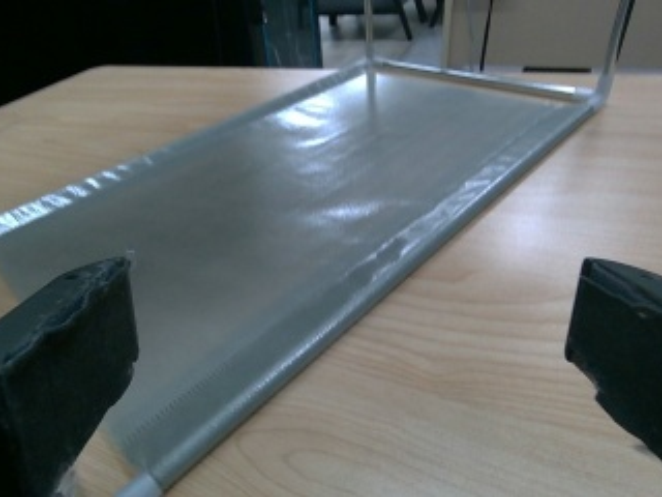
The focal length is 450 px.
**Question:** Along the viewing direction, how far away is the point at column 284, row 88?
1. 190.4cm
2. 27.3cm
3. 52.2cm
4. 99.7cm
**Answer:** 3

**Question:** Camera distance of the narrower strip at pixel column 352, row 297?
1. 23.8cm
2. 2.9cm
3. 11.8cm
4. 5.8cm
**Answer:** 1

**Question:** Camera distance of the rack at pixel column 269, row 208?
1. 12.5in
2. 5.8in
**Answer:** 1

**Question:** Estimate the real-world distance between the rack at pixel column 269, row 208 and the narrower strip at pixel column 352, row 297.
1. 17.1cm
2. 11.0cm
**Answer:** 2

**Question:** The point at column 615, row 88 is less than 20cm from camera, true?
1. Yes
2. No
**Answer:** 2

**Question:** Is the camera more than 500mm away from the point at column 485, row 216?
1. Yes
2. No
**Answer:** 2

